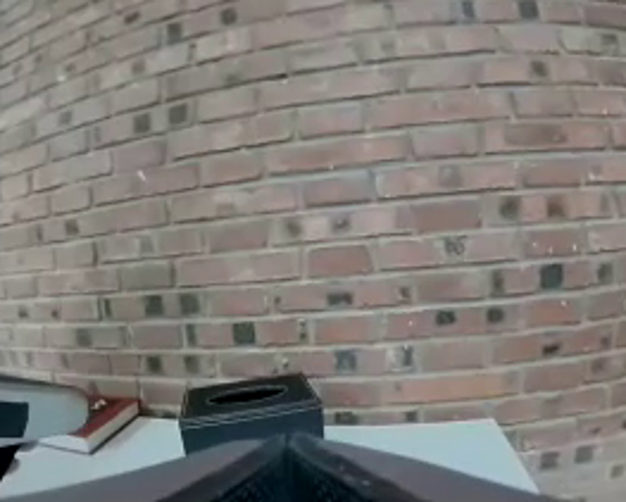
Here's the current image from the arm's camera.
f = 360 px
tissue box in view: Yes
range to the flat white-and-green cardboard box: Not in the image
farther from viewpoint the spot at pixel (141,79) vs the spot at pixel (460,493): The spot at pixel (141,79)
